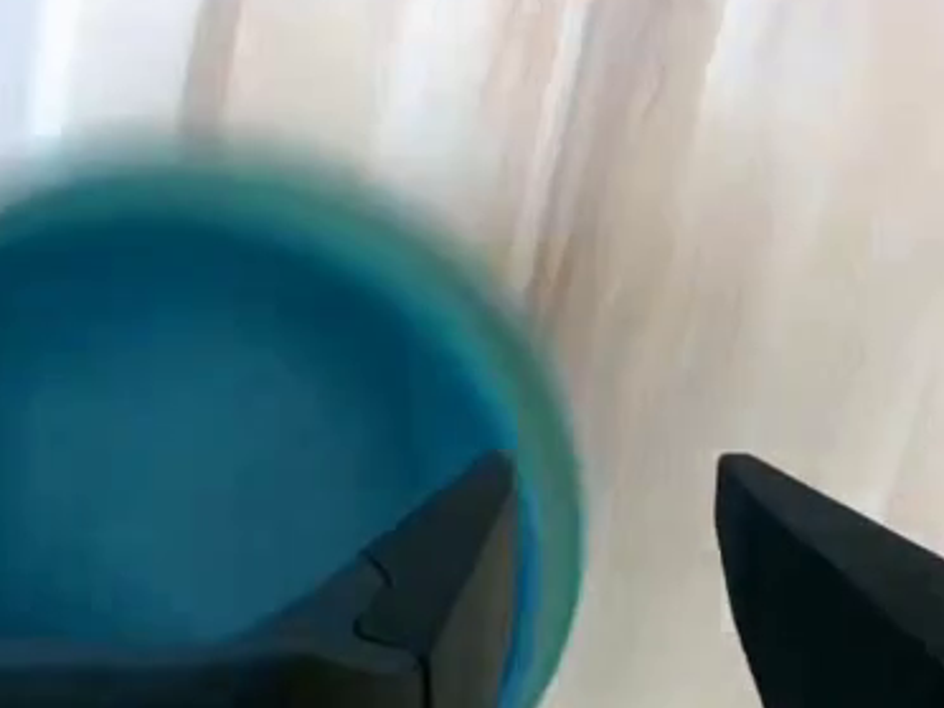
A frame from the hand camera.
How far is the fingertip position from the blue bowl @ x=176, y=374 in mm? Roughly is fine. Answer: 166 millimeters
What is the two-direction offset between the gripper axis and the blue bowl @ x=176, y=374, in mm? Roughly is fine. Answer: left by 110 millimeters and down by 32 millimeters
